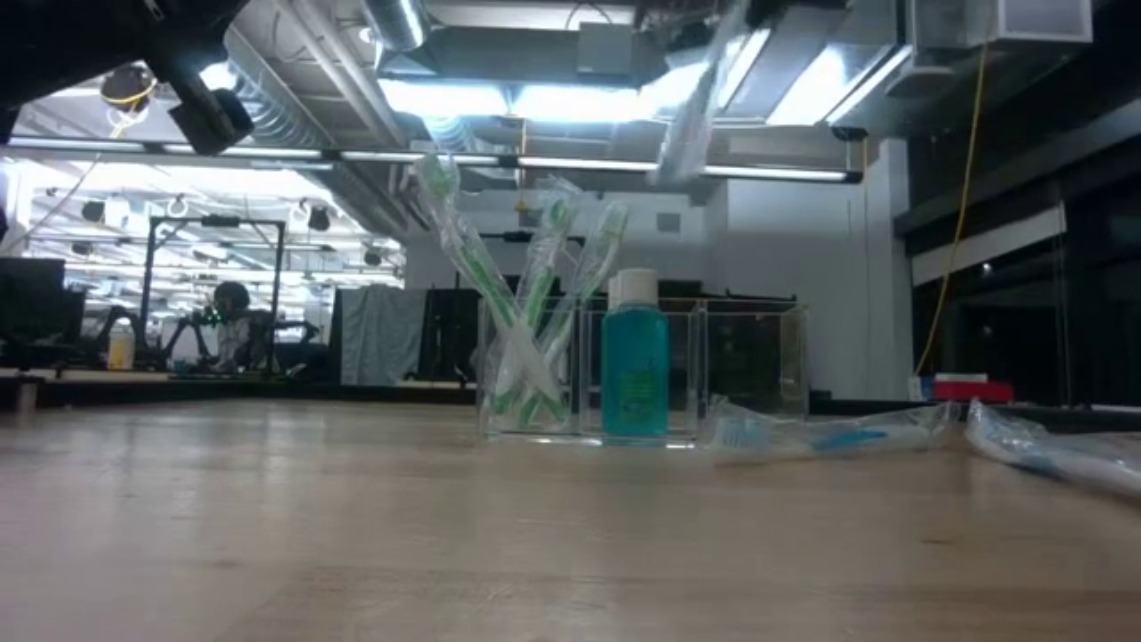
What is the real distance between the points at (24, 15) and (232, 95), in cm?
10.7
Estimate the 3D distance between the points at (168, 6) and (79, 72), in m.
0.075
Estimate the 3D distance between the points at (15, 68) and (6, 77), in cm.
1.0
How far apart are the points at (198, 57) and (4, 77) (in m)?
0.111
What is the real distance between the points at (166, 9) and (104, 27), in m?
0.072
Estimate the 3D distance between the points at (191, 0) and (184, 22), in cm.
9.7
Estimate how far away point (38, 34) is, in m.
0.332
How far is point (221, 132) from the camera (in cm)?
39.0
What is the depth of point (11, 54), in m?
0.338
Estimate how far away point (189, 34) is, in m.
0.339
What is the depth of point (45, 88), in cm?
36.3
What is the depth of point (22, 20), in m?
0.329
